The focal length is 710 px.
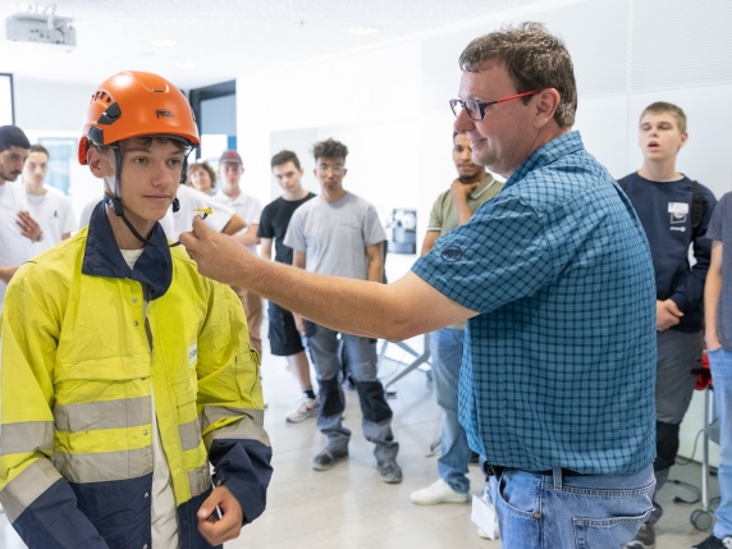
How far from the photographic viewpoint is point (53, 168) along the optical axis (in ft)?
34.2

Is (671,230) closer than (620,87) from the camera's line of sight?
Yes

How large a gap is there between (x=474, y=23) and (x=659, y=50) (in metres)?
1.80

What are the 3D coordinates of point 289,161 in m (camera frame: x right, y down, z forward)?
(-0.52, -0.77, 4.79)

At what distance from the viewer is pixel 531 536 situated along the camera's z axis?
142cm

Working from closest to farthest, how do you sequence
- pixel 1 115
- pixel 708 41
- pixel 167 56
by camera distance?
pixel 708 41
pixel 167 56
pixel 1 115

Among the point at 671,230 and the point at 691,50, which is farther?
the point at 691,50

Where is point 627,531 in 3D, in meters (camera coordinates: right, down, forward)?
(0.52, 0.51, 1.44)

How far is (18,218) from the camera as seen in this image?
3.43 meters

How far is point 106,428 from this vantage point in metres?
1.37

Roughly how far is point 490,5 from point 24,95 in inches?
282

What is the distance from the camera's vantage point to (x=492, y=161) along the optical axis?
153cm

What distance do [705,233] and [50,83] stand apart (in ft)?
30.1

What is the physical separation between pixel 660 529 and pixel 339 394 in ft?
5.76

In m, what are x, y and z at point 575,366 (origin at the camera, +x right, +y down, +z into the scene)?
(0.39, 0.17, 1.34)

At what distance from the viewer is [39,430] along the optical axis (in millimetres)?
1300

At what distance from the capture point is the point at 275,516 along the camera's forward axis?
3.38m

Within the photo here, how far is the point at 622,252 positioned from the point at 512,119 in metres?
0.34

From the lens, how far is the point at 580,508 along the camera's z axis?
1.40 metres

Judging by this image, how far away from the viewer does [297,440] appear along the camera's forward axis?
4392mm

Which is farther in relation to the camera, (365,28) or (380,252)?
(365,28)

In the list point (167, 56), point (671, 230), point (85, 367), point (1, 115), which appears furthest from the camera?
point (1, 115)

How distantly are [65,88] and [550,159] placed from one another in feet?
33.0
